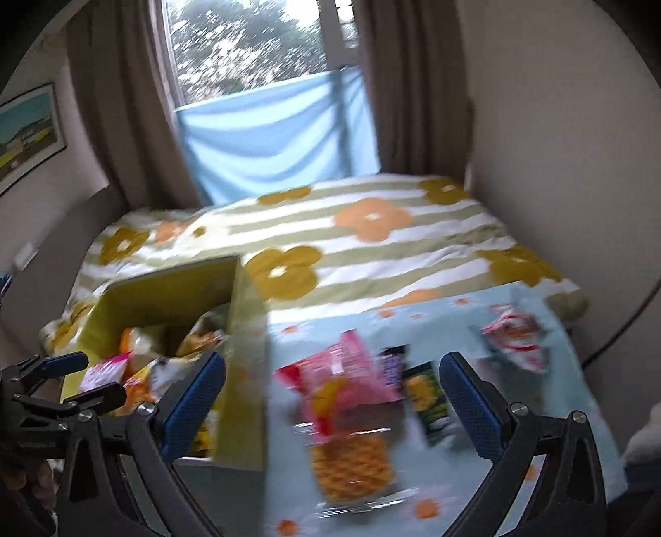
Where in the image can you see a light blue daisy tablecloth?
(475,306)
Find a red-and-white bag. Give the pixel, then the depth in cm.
(517,339), 23 centimeters
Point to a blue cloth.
(273,145)
